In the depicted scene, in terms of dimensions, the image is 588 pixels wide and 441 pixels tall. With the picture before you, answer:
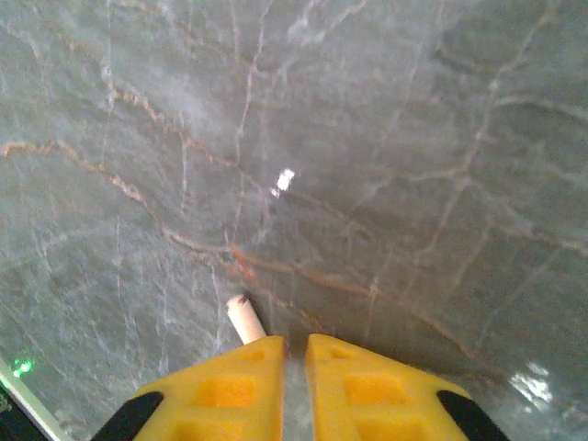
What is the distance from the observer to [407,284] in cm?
7.4

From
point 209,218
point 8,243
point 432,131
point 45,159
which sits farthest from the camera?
point 8,243

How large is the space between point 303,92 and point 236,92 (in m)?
0.016

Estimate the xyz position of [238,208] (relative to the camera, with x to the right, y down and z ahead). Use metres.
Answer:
(-0.015, -0.002, 0.089)

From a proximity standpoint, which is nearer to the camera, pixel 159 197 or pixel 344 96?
pixel 344 96

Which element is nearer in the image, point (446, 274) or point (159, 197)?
point (446, 274)

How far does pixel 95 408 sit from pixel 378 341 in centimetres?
15.9

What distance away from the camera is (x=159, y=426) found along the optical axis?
0.054 metres

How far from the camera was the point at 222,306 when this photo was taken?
0.338 feet

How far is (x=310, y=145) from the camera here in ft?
0.244

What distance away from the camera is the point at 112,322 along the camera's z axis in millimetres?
136

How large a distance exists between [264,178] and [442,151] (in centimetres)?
3.8

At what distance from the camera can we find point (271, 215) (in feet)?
0.278

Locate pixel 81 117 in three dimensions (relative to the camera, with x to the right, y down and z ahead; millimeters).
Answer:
(-64, -30, 105)

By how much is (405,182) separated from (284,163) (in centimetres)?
2.6

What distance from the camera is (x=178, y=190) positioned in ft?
0.316

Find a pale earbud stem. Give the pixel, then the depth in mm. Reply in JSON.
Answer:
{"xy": [245, 318], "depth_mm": 97}

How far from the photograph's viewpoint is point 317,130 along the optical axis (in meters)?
0.072
